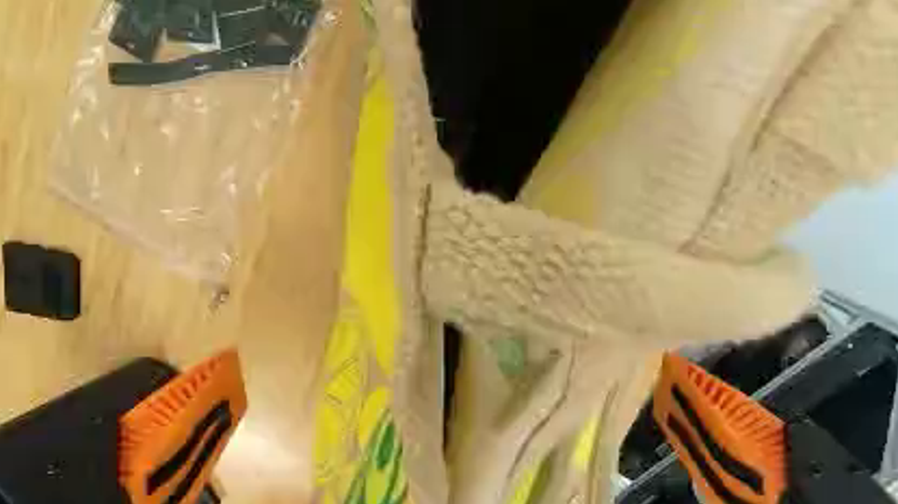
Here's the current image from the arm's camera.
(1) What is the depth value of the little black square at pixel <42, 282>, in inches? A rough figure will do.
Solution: Approximately 17 in
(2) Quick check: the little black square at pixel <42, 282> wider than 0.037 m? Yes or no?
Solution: Yes
